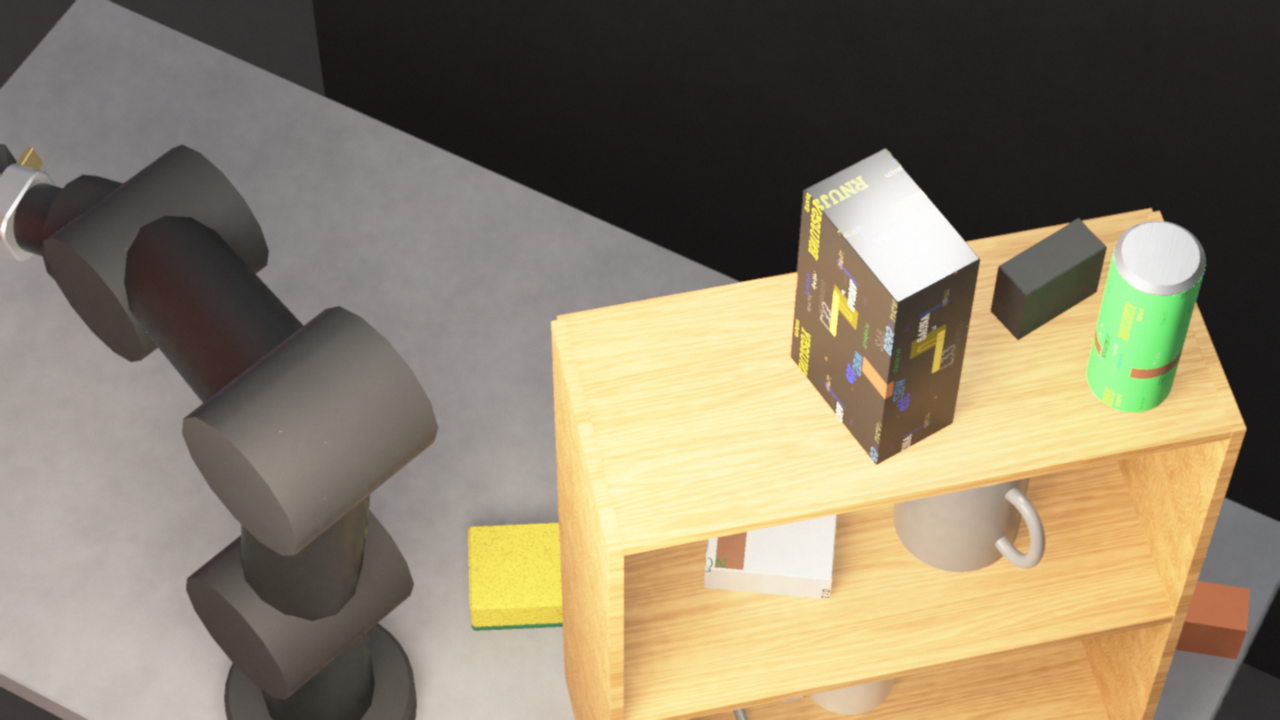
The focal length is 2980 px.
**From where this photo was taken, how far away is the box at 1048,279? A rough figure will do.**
It's about 1.8 metres away.

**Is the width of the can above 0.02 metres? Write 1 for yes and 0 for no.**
1

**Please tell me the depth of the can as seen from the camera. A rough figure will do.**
Roughly 1.7 metres from the viewpoint.

